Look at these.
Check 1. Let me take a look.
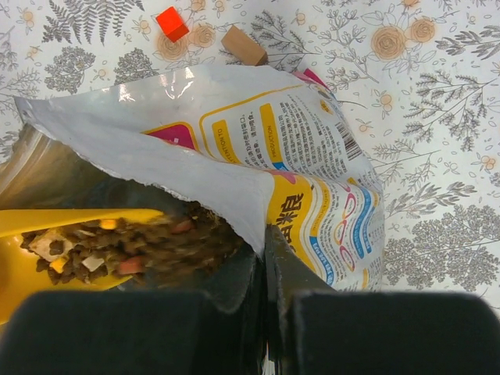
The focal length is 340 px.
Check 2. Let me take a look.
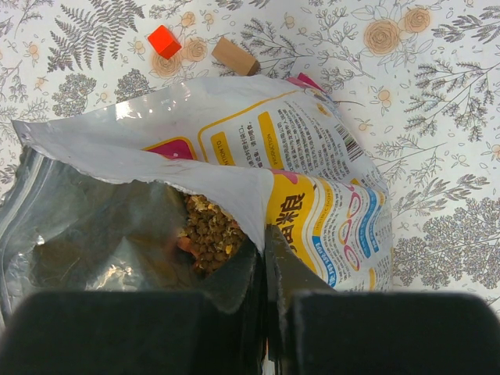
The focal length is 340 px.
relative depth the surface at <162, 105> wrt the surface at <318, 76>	-21.7 centimetres.
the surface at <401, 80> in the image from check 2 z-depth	37.6 centimetres.
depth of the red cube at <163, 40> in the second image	40.7 centimetres.
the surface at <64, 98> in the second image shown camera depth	46.9 centimetres.
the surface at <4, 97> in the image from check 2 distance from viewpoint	48.9 centimetres.
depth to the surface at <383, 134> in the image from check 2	38.5 centimetres.
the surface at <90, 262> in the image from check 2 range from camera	15.6 centimetres.
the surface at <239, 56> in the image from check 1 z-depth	39.1 centimetres.
